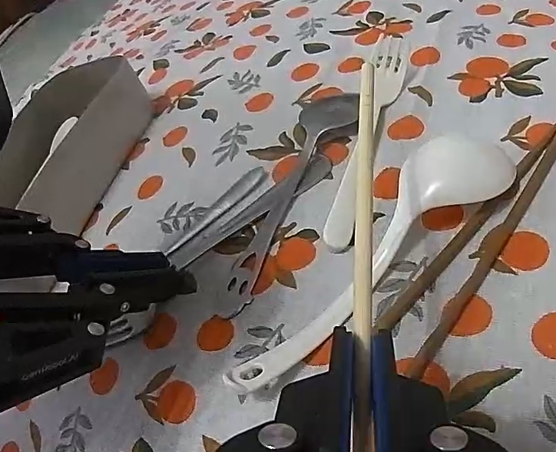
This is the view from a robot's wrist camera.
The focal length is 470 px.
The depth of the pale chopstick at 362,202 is 14.8cm.
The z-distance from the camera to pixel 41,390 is 15.2cm.
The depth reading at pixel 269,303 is 22.1cm.
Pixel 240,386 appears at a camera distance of 18.8cm.
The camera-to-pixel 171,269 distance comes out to 23.8cm.
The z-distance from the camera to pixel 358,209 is 14.7cm.
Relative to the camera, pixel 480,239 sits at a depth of 19.8cm.
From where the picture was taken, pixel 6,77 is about 72.4cm away.
